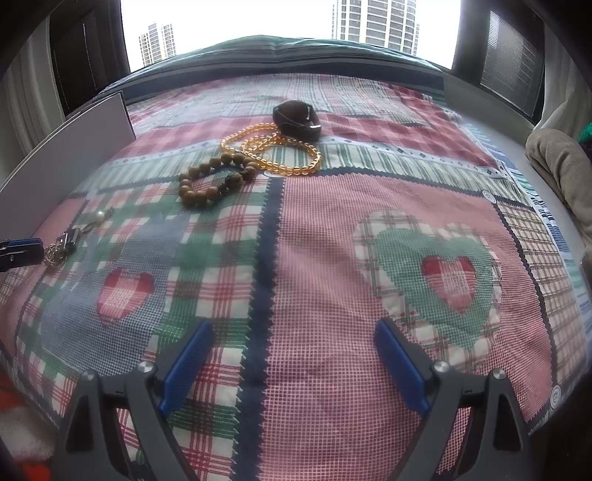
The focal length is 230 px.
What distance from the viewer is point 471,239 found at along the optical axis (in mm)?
146

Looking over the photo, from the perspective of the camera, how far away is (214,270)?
13.1 cm

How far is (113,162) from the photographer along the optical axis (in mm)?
237

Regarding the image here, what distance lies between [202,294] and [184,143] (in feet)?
0.74

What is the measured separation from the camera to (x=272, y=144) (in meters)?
0.23

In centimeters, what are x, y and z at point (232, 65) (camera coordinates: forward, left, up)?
(45.1, 16.5, 52.8)

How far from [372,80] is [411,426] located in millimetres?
715

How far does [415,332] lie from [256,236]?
0.361 ft

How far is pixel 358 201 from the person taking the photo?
16.3cm

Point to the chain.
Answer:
[63, 248]

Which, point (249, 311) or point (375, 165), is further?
point (375, 165)

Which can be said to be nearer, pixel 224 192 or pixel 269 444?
pixel 269 444

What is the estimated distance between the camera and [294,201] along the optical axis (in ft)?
0.53

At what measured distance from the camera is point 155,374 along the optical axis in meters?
0.06

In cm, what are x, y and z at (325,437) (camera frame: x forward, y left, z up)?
(7.8, -1.5, -8.2)

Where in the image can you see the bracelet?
[211, 181]

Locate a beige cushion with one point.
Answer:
[562, 174]

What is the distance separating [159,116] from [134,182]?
279 millimetres

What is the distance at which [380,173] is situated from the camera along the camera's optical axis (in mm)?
191

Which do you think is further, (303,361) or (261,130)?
(261,130)
